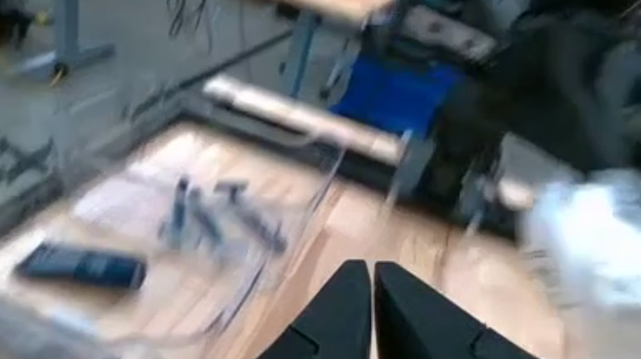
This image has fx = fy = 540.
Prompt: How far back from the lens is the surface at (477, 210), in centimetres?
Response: 69.0

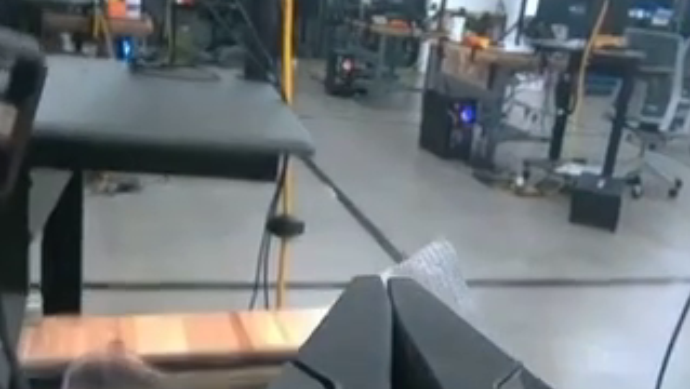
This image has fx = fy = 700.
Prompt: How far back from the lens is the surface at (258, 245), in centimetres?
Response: 324.3

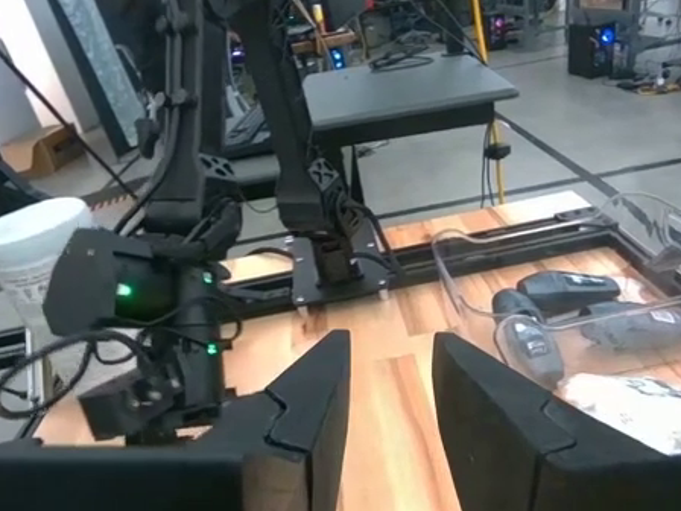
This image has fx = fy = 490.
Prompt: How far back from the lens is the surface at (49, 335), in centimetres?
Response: 51.7

